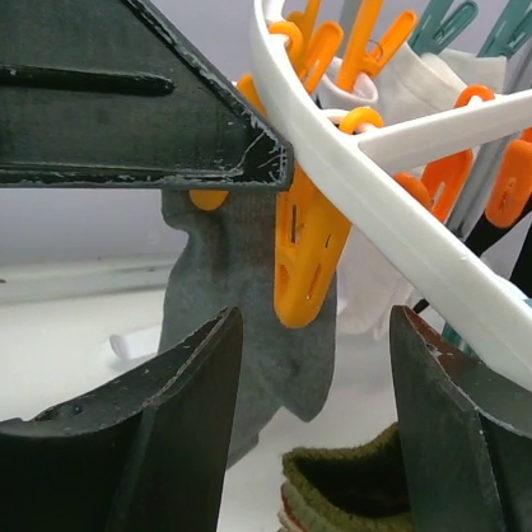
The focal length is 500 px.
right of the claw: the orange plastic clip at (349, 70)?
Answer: Yep.
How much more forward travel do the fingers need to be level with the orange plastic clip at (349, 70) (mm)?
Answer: 133 mm.
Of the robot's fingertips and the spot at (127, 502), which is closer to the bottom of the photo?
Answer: The spot at (127, 502).
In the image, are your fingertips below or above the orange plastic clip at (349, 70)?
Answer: Below.
